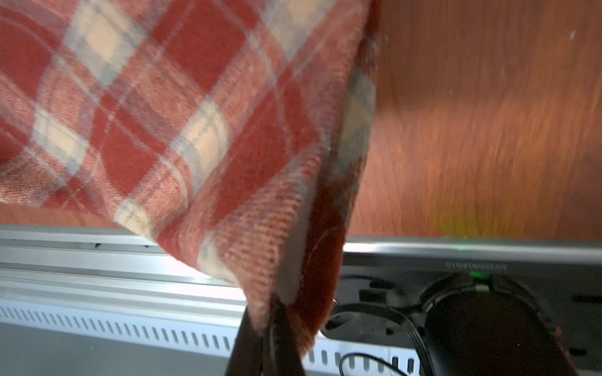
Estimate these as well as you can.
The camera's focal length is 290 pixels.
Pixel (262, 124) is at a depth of 5.6 in.
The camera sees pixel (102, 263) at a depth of 9.8 in.
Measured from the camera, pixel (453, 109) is 6.3 in away.
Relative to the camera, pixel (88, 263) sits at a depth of 9.9 in.
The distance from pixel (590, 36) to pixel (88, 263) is 14.5 in.
